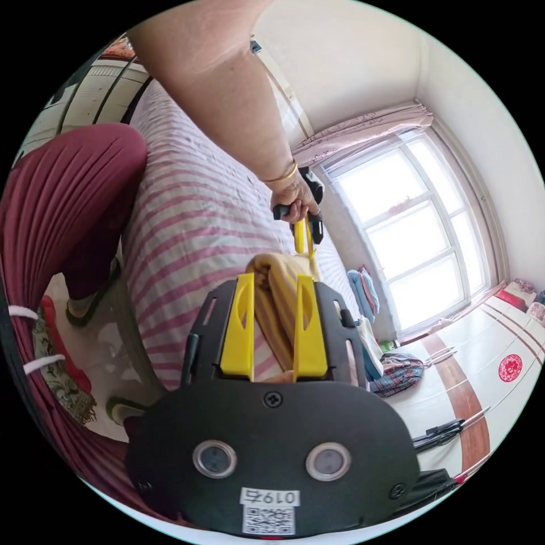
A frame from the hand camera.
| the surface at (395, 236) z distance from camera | 229.2 cm. |
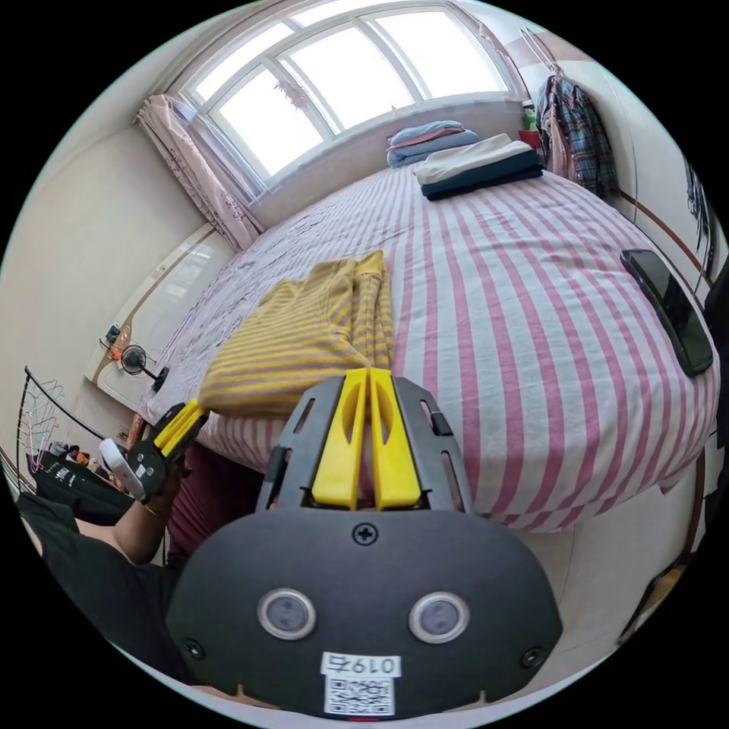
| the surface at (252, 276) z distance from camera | 120.7 cm. |
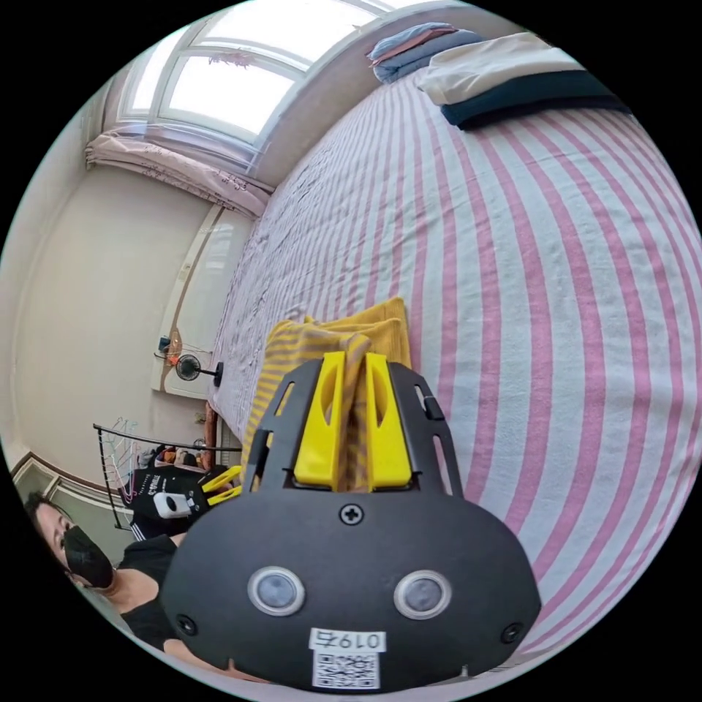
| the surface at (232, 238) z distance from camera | 214.8 cm. |
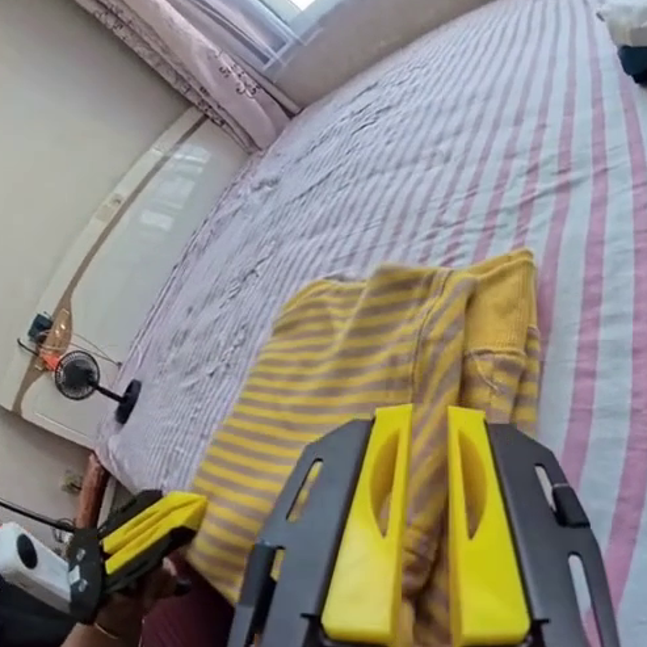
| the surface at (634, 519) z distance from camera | 13.9 cm. |
